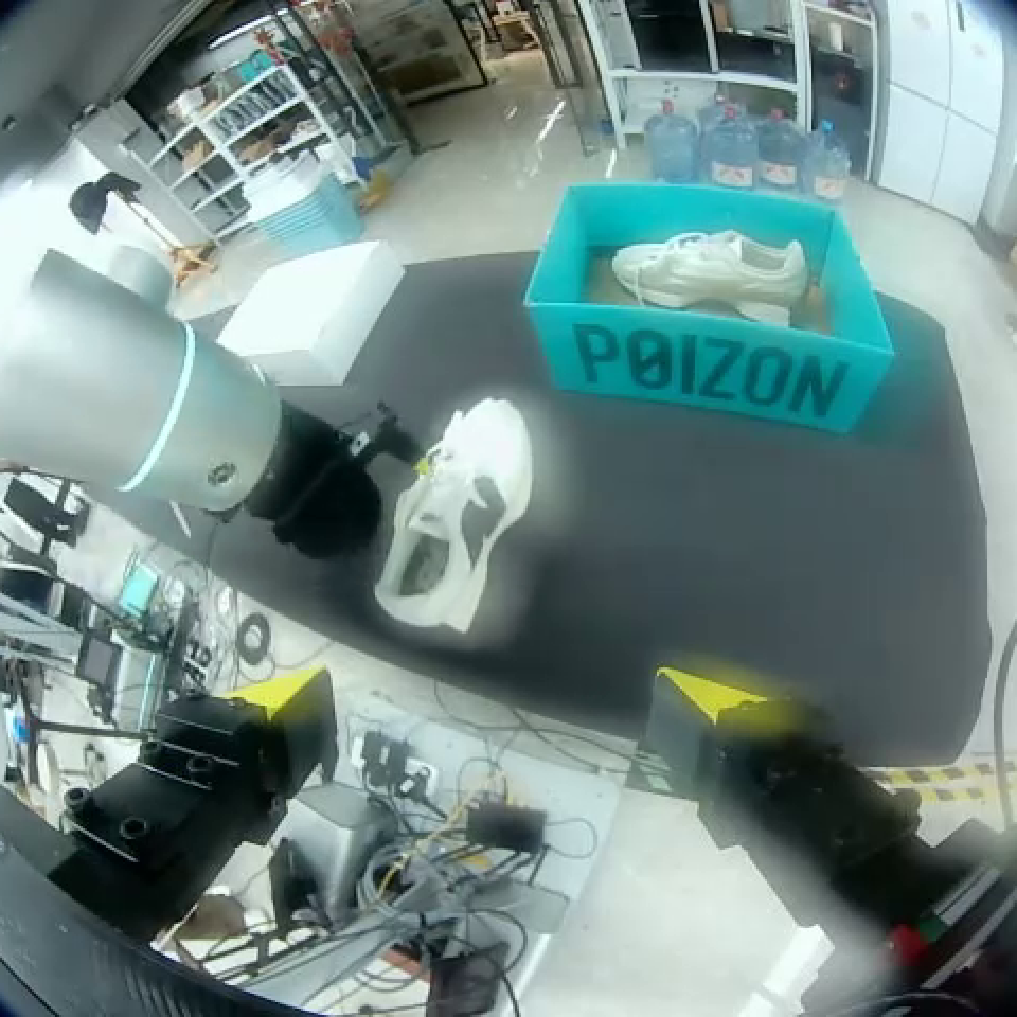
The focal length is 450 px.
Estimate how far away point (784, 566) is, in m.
0.412
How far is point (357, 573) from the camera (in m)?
0.577
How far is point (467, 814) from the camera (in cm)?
97.9
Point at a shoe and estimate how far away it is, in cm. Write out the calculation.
Location: (473, 492)
Endpoints: (405, 621), (510, 406)
Apparent span = √((510 - 405)² + (621 - 406)²) = 239 px
True span ≈ 27.8 cm
Depth = focal length × true span / apparent span = 450 × 27.8 / 239 = 52.3 cm
